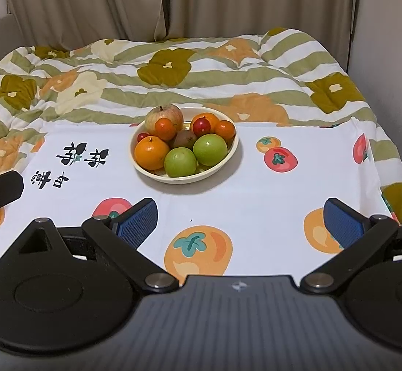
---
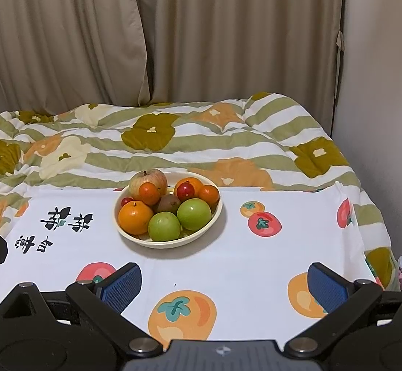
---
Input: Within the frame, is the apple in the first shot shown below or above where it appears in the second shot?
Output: above
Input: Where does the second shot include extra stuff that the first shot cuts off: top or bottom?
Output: top
